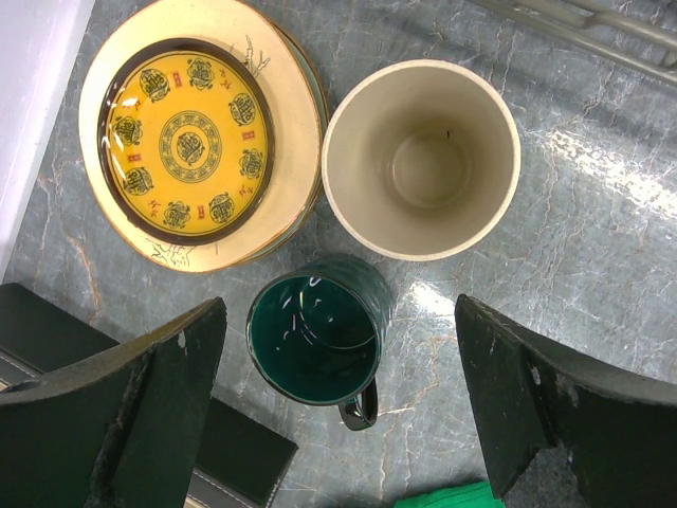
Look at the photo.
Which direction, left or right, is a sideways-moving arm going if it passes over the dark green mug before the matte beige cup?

right

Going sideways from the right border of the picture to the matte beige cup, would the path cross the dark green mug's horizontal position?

no

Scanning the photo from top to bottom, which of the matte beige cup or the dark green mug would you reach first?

the matte beige cup

